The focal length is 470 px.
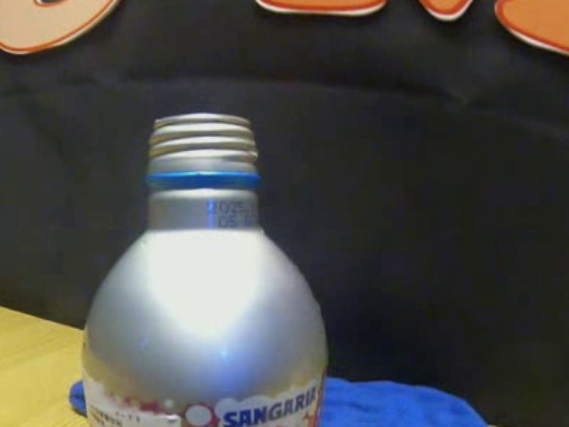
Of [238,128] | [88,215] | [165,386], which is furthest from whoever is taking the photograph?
[88,215]

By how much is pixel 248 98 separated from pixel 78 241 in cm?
25.2

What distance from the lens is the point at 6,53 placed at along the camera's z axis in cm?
45.4

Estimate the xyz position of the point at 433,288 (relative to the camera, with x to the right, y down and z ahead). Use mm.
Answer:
(122, 62, 350)

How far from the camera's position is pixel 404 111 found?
0.345 metres

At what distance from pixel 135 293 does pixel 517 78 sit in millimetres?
353

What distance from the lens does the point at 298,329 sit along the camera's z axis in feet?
0.298

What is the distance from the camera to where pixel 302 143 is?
36.8cm

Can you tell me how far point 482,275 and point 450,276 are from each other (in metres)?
0.028

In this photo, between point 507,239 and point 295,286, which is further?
point 507,239

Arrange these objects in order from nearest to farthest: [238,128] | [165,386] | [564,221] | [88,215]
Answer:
[165,386], [238,128], [564,221], [88,215]

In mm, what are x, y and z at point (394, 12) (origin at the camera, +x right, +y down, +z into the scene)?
(97, -194, 337)

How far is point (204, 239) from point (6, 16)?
56.6 centimetres

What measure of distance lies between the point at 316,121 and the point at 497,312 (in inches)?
8.89

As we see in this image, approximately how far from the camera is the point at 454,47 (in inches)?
12.93

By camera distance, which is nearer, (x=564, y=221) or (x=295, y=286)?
(x=295, y=286)

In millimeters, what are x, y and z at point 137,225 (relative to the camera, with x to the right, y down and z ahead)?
(-145, 11, 435)

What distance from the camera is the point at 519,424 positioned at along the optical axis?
344 millimetres

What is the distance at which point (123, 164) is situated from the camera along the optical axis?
1.412 ft

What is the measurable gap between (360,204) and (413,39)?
0.164 m

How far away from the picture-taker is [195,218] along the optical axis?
0.314 feet

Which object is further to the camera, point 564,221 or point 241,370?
point 564,221

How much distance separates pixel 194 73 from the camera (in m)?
0.390
